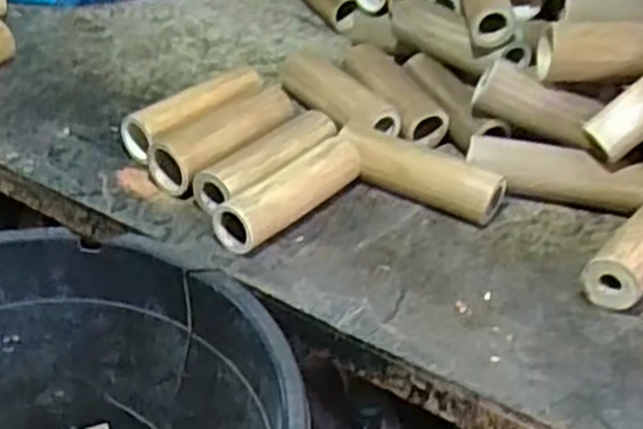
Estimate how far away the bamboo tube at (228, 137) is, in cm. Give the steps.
Edges: (152, 179), (279, 86)
Physical span: about 17.5 cm
Apparent span = sqrt((279 - 152)^2 + (179 - 86)^2) = 157 px
Focal length: about 810 px
Depth = focal length * physical span / apparent span = 810 * 17.5 / 157 = 90.3 cm
